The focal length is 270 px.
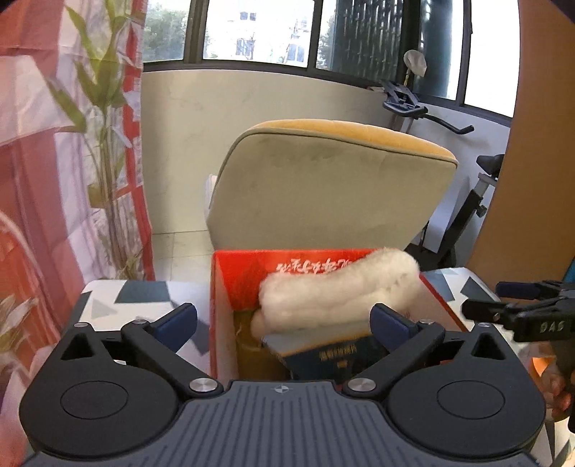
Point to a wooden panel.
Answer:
(532, 180)

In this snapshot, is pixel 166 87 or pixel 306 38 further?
pixel 306 38

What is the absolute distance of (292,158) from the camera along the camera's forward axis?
0.345 m

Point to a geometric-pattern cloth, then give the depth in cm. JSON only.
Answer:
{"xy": [144, 291], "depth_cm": 46.1}

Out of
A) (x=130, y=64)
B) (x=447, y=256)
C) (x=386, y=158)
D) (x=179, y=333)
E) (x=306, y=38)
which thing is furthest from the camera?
(x=306, y=38)

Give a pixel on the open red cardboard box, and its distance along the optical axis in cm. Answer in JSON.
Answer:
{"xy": [244, 269], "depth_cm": 39.5}

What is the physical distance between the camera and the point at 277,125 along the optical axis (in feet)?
1.045

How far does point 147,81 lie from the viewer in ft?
3.789

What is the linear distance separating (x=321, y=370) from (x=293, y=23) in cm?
185.4

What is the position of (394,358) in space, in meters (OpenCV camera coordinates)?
(0.033, 0.035, 0.070)

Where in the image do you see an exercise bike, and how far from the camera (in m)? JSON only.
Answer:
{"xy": [467, 201], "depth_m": 0.964}

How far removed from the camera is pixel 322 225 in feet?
1.450

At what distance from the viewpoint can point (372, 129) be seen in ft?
1.109

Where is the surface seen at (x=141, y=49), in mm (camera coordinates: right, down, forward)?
(-393, -538, 520)

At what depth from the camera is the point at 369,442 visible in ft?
0.132

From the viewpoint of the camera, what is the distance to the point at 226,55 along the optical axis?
131.8 cm

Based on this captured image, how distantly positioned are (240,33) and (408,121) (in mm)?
1136

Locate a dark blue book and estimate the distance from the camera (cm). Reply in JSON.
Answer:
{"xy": [334, 359], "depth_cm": 30.7}

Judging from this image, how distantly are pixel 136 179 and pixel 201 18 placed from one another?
4.106 feet

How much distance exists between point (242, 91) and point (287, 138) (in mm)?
1286

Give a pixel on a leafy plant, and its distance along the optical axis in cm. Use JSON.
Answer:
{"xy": [108, 144], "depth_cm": 48.4}

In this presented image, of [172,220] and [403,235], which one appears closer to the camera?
[403,235]

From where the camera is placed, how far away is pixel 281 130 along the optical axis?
1.040 ft
